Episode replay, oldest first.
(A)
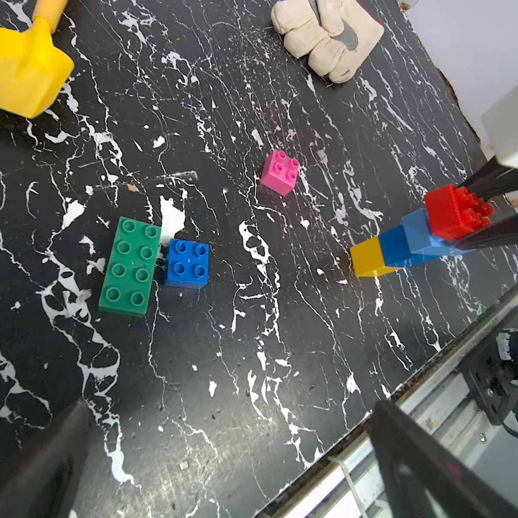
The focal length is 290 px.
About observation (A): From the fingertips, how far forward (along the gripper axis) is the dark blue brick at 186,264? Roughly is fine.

133 millimetres

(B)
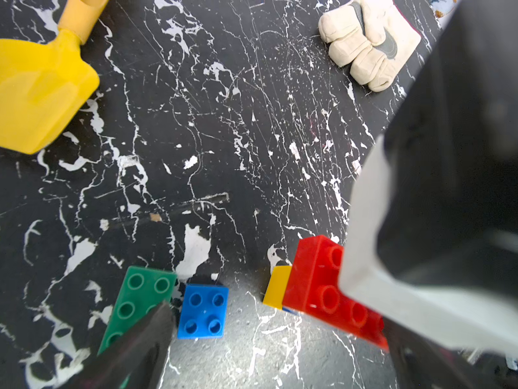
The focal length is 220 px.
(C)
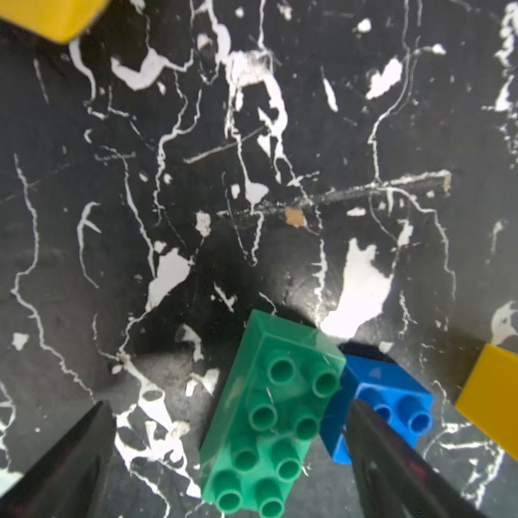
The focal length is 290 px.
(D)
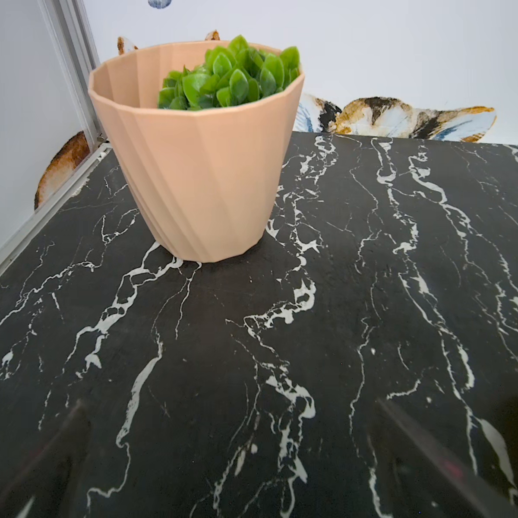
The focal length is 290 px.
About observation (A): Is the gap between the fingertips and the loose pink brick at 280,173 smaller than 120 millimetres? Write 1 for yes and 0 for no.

0

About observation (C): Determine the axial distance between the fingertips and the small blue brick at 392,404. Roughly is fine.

7 millimetres

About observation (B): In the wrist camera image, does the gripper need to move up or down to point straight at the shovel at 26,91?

up

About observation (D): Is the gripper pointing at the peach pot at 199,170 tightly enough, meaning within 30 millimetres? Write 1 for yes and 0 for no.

0

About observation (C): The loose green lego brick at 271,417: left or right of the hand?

right

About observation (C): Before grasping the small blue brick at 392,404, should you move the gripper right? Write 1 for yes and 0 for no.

1

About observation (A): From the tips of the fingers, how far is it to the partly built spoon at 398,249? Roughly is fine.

232 millimetres

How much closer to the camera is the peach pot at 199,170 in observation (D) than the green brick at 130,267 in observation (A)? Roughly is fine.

43 millimetres

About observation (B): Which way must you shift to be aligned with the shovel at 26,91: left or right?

left

